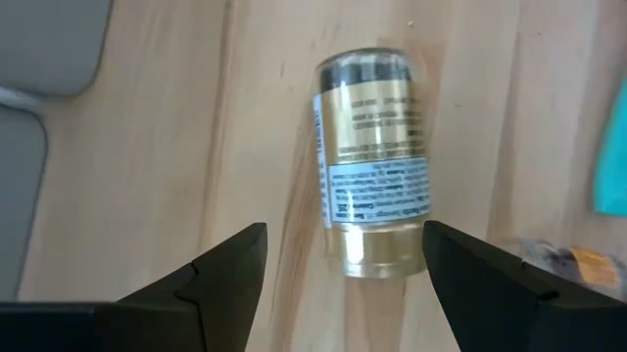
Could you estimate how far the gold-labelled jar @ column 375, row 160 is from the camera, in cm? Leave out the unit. 14.8
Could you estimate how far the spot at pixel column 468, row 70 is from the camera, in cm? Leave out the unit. 20.2
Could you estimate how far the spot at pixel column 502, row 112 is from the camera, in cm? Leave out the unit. 20.1
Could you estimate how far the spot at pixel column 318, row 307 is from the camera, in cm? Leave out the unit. 21.1
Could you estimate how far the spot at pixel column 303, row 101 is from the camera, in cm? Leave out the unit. 20.9
